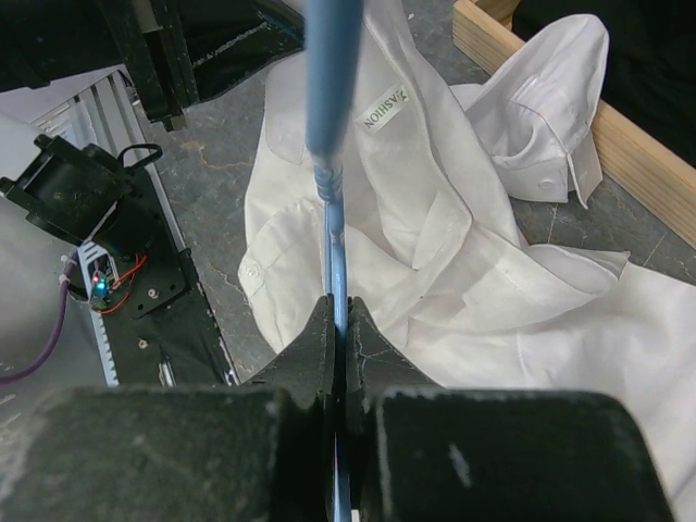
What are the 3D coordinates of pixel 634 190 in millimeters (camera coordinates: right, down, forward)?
(251, -63, 367)

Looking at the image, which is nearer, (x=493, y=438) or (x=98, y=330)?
(x=493, y=438)

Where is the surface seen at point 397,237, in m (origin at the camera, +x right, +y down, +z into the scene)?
(0.040, -0.020, 0.342)

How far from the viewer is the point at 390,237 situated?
1.131 feet

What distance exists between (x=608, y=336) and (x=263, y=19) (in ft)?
1.001

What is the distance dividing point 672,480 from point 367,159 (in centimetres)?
28.7

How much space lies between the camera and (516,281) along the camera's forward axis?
0.883 feet

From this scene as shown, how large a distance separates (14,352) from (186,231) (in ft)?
0.771

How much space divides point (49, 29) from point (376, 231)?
24.1cm

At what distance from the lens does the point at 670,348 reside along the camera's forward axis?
30.9 centimetres

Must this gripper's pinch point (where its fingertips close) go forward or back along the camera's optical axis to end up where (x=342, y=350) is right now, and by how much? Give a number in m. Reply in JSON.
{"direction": "back", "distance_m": 0.051}

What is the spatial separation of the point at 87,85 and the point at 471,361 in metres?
0.680

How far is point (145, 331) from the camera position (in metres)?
0.439

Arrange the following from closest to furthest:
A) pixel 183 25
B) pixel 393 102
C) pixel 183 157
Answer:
pixel 183 25 < pixel 393 102 < pixel 183 157

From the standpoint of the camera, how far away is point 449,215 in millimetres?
295

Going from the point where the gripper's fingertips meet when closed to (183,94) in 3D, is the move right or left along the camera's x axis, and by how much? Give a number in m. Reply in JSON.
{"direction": "left", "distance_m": 0.077}

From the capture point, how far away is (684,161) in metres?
0.327

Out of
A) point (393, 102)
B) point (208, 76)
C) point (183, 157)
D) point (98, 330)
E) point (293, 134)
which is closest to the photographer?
point (208, 76)

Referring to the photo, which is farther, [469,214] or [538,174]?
[538,174]

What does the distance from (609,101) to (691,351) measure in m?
0.215

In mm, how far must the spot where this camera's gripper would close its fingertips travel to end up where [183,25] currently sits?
150

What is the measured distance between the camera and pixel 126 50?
16.2 centimetres

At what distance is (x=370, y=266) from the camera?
1.063 ft

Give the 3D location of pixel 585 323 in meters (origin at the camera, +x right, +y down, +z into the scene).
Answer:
(0.167, 0.043, 0.296)

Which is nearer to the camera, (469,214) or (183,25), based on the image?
(183,25)

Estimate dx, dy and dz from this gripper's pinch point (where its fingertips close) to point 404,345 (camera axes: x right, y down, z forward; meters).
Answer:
(0.042, 0.042, 0.155)

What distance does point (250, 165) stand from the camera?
19.56 inches
